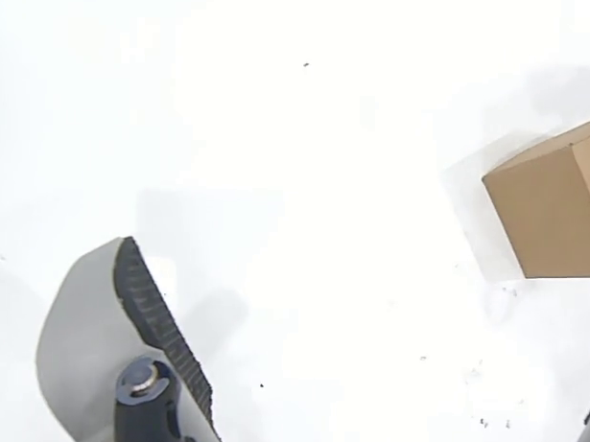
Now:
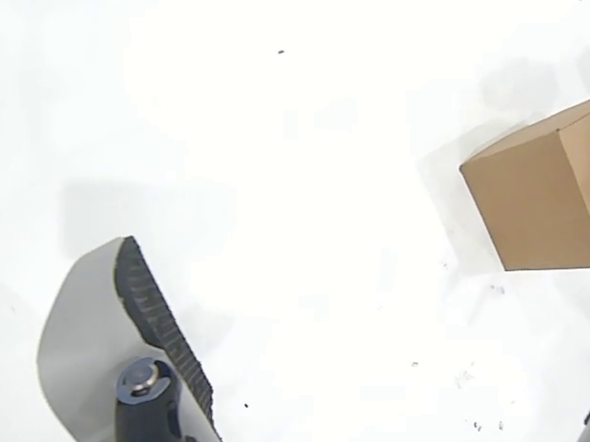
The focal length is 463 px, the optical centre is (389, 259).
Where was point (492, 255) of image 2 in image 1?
[513, 263]
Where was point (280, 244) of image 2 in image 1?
[300, 244]
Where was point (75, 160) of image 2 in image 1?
[117, 164]
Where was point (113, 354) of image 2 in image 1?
on the gripper
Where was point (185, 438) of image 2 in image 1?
on the gripper
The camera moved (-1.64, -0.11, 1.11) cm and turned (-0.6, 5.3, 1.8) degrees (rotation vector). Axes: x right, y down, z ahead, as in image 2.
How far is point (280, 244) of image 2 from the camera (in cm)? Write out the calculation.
In image 1: (300, 244)
Lens distortion: small
Without the rotation = (300, 244) rotated by (0.6, -5.3, -1.8) degrees = (254, 242)
Shift in x = 254 − 280 = -26 px
Pixels from centre = 254 − 389 = -135 px
Depth = (focal length × move right − pixels from centre × move ahead) / shift = (463 × (-1.64) − (-135) × 1.11) / (-26) = (-759.32 − (-149.85)) / (-26) = -609.47 / (-26) = 23.4 cm
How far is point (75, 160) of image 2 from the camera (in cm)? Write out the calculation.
In image 1: (117, 164)
Lens distortion: too large to triangulate
Depth by eye ≈ 18.6 cm
